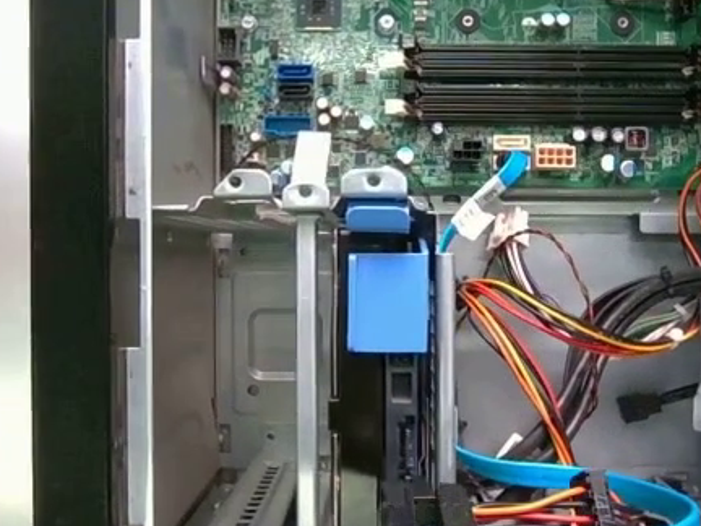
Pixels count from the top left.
Please identify which of the surface at <492, 437> and the surface at <127, 517> is nearest the camera.
Answer: the surface at <127, 517>
How much distance separates the camera from the surface at <612, 166>?
Answer: 301 mm
how far is it the surface at <563, 257> to the surface at <10, 307>
Answer: 285 mm
Any idea how far the surface at <492, 437> is from the surface at <570, 21>?
Answer: 209 mm
How far apart, point to point, are the surface at <682, 482> and the surface at <127, 517>?
Answer: 276 mm
How far does the surface at <563, 257> lie from the point of view of this shot?
Answer: 316 mm
Quick one: depth of the surface at <10, 307>?
Answer: 341 mm
